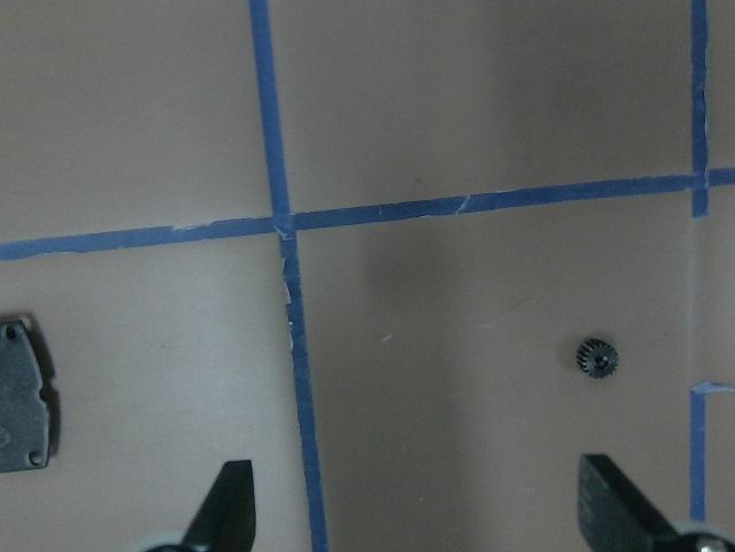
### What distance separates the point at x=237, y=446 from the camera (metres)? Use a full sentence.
The range from the camera to the point at x=237, y=446 is 0.322 m.

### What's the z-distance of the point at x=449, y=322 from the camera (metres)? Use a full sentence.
From the viewpoint of this photo, the point at x=449, y=322 is 0.316 m away.

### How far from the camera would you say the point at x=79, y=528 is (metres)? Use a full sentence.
The image puts the point at x=79, y=528 at a depth of 0.327 m.

